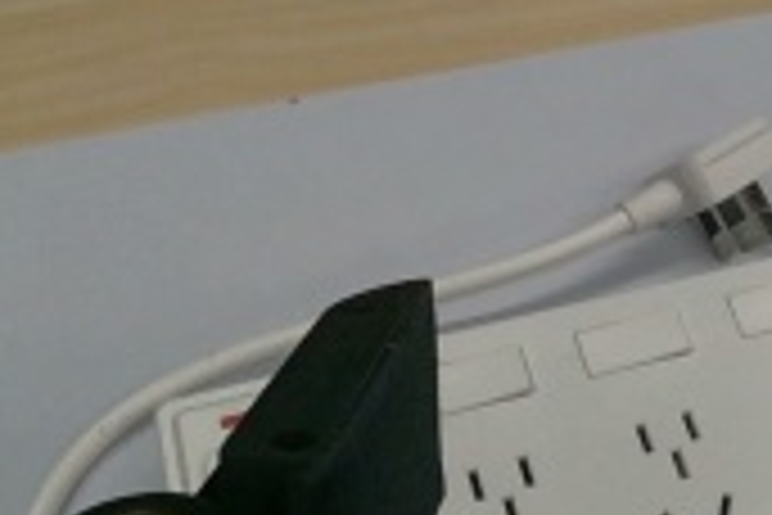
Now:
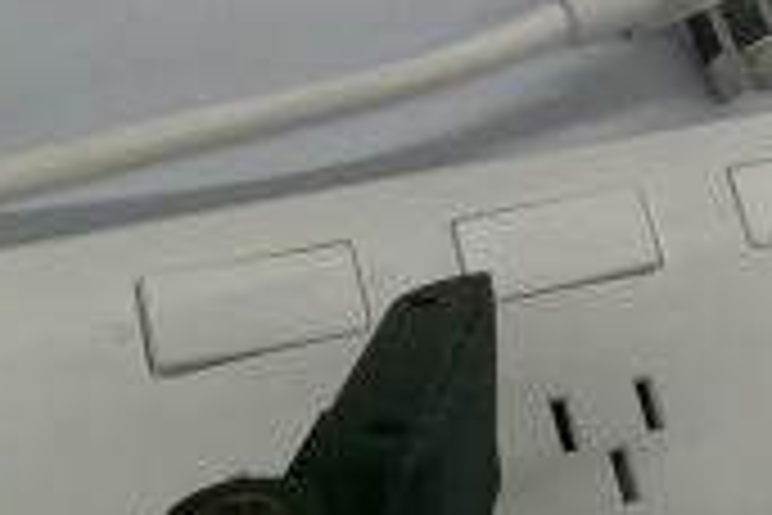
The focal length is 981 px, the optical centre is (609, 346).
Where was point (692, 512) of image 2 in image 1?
[720, 483]
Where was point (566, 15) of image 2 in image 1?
[628, 217]
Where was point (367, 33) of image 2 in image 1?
[509, 235]
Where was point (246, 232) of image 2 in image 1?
[465, 344]
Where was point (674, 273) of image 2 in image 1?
[700, 354]
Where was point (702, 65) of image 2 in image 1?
[708, 239]
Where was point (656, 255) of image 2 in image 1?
[688, 344]
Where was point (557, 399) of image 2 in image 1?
[640, 425]
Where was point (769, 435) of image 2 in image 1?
[761, 440]
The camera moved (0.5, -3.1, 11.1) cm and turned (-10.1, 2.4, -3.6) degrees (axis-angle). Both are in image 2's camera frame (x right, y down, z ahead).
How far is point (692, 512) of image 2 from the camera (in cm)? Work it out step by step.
Match in image 1: (720, 483)
Lens distortion: small
With the camera's turn undone = (720, 483) rotated by (10.1, -2.4, 3.6) degrees = (674, 314)
Shift in y = 314 − 512 = -198 px
Pixels from centre = 314 − 346 = -32 px
Depth = (focal length × move down − pixels from centre × move ahead) / shift = (981 × (-3.1) − (-32) × 11.1) / (-198) = (-3041.1 − (-355.2)) / (-198) = -2685.9 / (-198) = 13.6 cm
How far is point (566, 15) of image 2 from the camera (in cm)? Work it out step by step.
Match in image 1: (628, 217)
Lens distortion: small
With the camera's turn undone = (628, 217) rotated by (10.1, -2.4, 3.6) degrees = (601, 35)
Shift in x = 601 − 566 = 35 px
Pixels from centre = 601 − 609 = -8 px
Depth = (focal length × move right − pixels from centre × move ahead) / shift = (981 × 0.5 − (-8) × 11.1) / 35 = (490.5 − (-88.8)) / 35 = 579.3 / 35 = 16.6 cm
